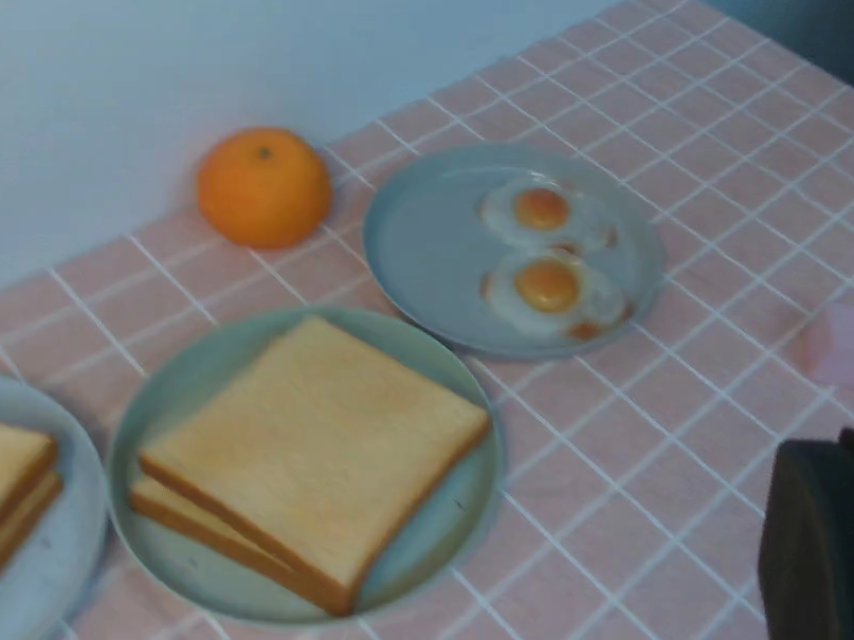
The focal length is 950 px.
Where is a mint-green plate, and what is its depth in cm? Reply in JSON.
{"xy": [231, 590], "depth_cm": 45.3}
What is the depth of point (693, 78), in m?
0.862
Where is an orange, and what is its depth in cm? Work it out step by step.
Pixel: (264, 183)
Edges: (197, 187), (330, 187)
Span in pixels = 330 - 197 = 133 px
Actual span ≈ 8.3 cm
Distance = focal length × actual span / span in pixels = 950 × 8.3 / 133 = 59.3 cm
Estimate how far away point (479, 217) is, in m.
0.680
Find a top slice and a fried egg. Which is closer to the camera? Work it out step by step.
Top slice: pixel (315, 451), depth ≈ 47.0 cm
Fried egg: pixel (546, 292), depth ≈ 63.2 cm
Depths: 47.0 < 63.2
Closer to the camera: top slice
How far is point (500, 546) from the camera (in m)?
0.504
